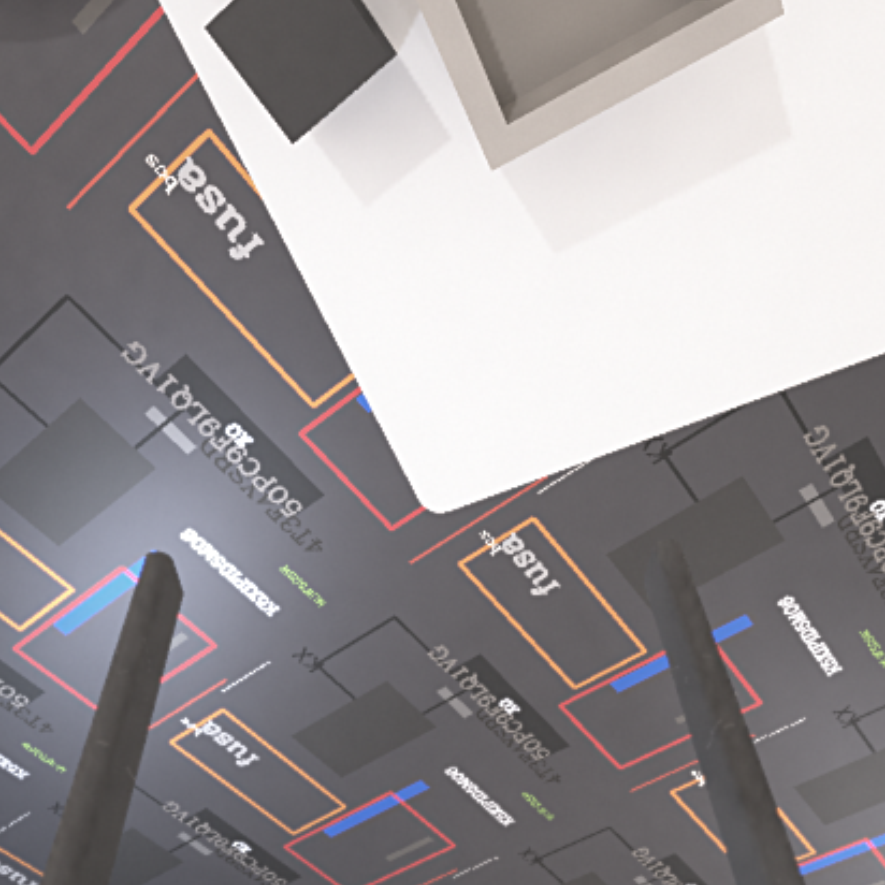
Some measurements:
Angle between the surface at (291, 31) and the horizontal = 0 deg
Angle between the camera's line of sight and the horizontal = 63 deg
